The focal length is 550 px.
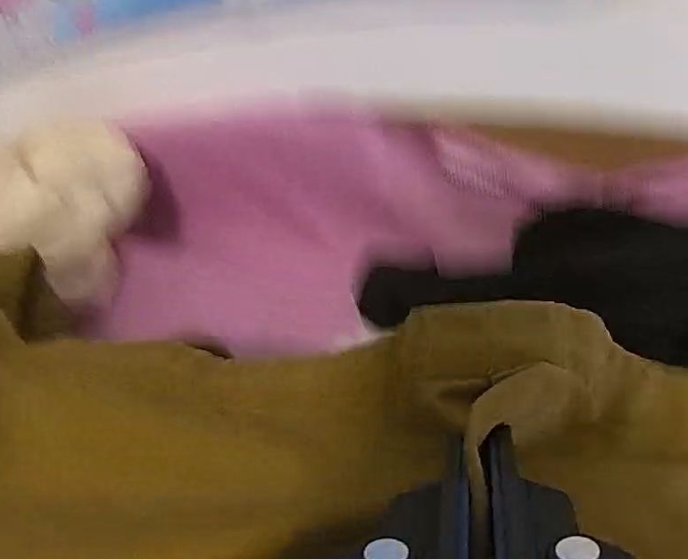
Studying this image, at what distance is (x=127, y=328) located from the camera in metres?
0.408

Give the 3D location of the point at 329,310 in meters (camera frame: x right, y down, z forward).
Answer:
(-0.010, 0.022, 0.386)

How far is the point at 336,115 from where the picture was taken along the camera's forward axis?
0.397 meters

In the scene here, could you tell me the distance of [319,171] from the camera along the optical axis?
1.355ft

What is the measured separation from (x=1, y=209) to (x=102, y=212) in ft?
0.373

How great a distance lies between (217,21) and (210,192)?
0.490ft

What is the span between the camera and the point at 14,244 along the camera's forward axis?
0.400 meters

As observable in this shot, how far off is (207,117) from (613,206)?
1.105 ft

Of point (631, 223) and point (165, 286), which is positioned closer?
point (631, 223)

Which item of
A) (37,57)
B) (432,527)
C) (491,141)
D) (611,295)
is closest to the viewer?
(432,527)

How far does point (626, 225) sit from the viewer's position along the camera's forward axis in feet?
0.990

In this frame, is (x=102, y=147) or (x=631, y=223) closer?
(x=631, y=223)

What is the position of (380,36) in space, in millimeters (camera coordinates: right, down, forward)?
(20, -184, 390)

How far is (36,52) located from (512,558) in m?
0.668

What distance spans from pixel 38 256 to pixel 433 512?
40.9 centimetres

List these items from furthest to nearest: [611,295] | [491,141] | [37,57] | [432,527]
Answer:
[37,57], [491,141], [611,295], [432,527]

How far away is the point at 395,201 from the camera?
1.279ft

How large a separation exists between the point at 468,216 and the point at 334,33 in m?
0.181

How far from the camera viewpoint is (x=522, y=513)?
81mm

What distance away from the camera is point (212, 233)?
0.496m

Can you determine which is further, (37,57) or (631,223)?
(37,57)

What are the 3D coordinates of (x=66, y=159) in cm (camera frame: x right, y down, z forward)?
(-26.3, -11.0, 45.9)

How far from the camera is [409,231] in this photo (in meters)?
0.393
